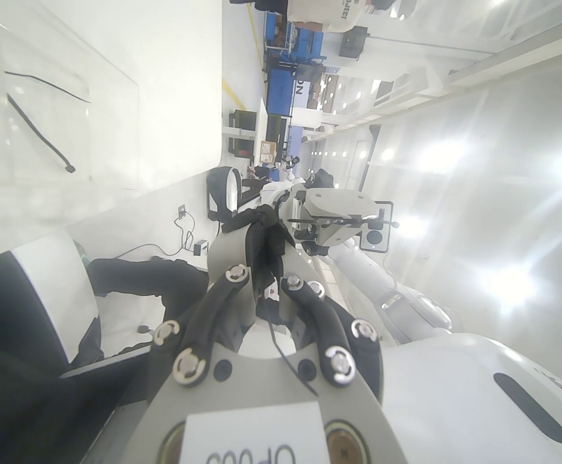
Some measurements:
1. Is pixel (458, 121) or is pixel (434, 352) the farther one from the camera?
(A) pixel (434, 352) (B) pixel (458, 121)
B
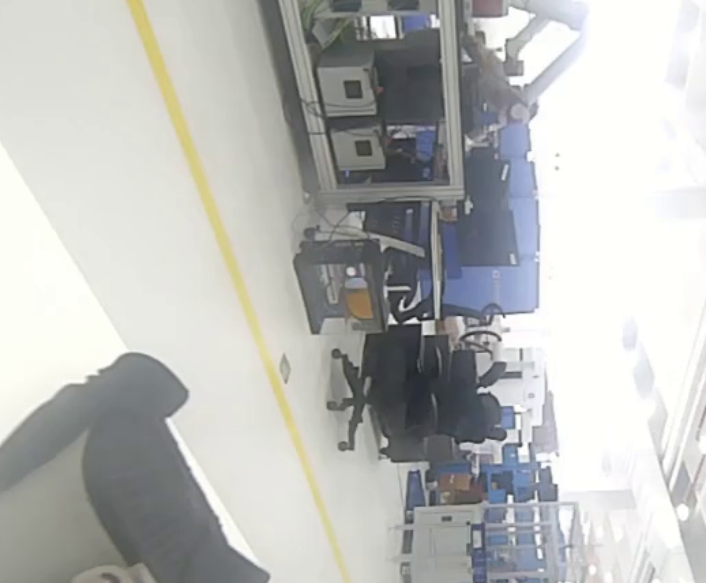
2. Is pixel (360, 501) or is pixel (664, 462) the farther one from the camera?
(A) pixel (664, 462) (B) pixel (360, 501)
A
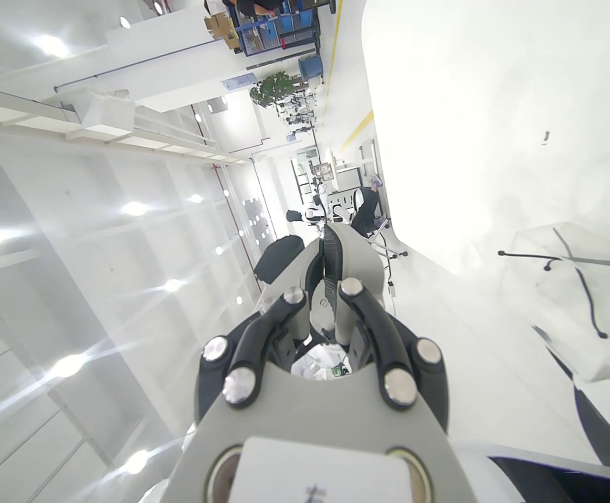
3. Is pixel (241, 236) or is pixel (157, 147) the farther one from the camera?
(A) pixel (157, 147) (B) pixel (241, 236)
B
